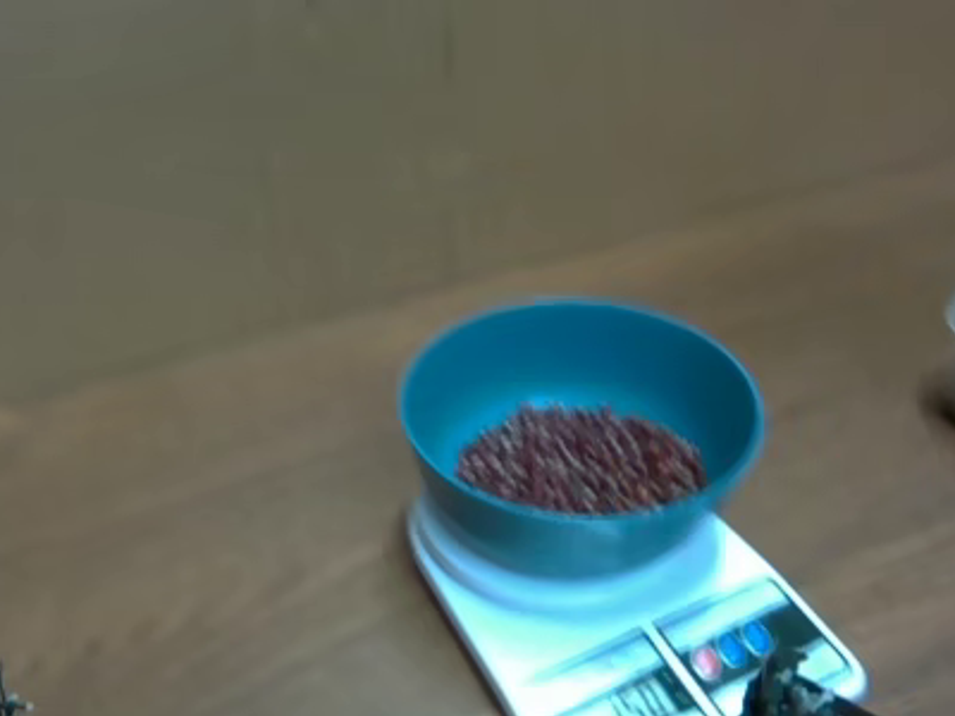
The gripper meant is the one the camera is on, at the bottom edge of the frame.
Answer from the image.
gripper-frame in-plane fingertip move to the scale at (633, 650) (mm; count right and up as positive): (+115, -176)
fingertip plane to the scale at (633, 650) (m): 0.206
